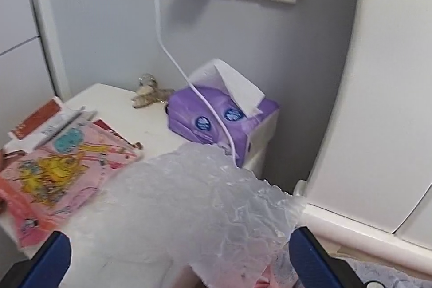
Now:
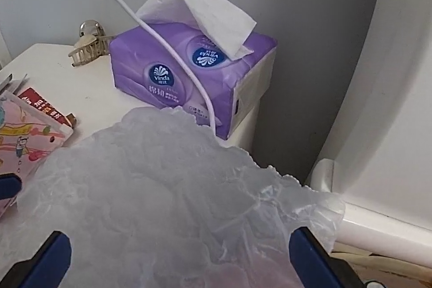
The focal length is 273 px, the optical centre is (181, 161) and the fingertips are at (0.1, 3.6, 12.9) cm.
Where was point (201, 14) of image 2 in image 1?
[231, 87]
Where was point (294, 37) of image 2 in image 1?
[293, 100]
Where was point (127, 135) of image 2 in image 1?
[184, 157]
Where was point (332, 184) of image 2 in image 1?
[303, 193]
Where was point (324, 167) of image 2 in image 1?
[299, 184]
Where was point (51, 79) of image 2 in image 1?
[115, 114]
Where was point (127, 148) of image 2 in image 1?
[184, 163]
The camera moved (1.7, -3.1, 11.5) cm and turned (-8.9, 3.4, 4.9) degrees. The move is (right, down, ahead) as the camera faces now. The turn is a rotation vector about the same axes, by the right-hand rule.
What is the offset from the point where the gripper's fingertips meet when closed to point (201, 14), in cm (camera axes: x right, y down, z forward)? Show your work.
In image 1: (231, 87)
Lens distortion: too large to triangulate
Depth by eye ≈ 16.7 cm
Right of the camera ≈ 1.4 cm
Down from the camera ≈ -10.1 cm
Offset = (right, down, depth) - fingertips = (1.4, -10.1, 16.7) - (0.1, 3.6, 12.9) = (1.3, -13.7, 3.8) cm
Between the fingers? no
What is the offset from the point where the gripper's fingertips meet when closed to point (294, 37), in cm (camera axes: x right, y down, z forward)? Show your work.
In image 1: (293, 100)
Lens distortion: too large to triangulate
Depth by eye ≈ 22.1 cm
Right of the camera ≈ 10.7 cm
Down from the camera ≈ -11.6 cm
Offset = (right, down, depth) - fingertips = (10.7, -11.6, 22.1) - (0.1, 3.6, 12.9) = (10.6, -15.2, 9.2) cm
Between the fingers? no
